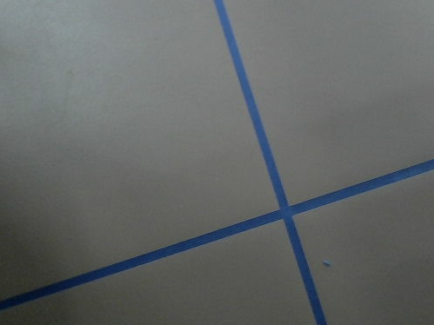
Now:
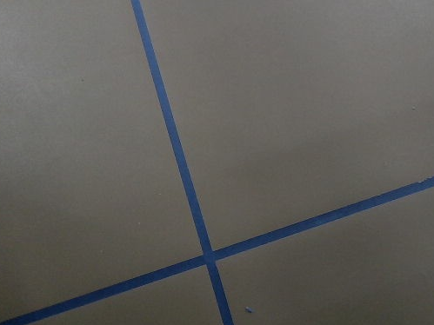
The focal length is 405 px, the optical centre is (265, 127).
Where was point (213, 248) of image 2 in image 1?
[289, 203]
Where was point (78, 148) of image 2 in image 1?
[155, 106]
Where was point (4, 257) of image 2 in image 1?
[92, 210]
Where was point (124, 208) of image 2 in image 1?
[202, 163]
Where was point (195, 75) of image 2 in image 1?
[266, 30]
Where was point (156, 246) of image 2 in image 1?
[234, 200]
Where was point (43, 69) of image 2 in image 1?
[117, 29]
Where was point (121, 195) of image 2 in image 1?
[198, 151]
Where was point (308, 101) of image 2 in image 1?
[385, 54]
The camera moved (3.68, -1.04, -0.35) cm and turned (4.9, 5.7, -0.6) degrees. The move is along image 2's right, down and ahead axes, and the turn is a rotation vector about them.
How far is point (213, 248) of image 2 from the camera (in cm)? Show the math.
Same point in image 1: (289, 203)
Lens distortion: small
Without the rotation = (289, 203) rotated by (-4.9, -5.7, 0.6) degrees = (248, 240)
Disparity in x = 248 − 213 = 35 px
Pixels from centre = 248 − 265 = -17 px
Depth = (focal length × move right − pixels from centre × move ahead) / disparity = (405 × 3.68 − (-17) × (-0.35)) / 35 = (1490.4 − 5.95) / 35 = 1484.45 / 35 = 42.4 cm
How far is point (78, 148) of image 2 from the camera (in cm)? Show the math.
Same point in image 1: (155, 106)
Lens distortion: small
Without the rotation = (155, 106) rotated by (-4.9, -5.7, 0.6) degrees = (111, 139)
Disparity in x = 111 − 78 = 33 px
Pixels from centre = 111 − 265 = -154 px
Depth = (focal length × move right − pixels from centre × move ahead) / disparity = (405 × 3.68 − (-154) × (-0.35)) / 33 = (1490.4 − 53.9) / 33 = 1436.5 / 33 = 43.5 cm
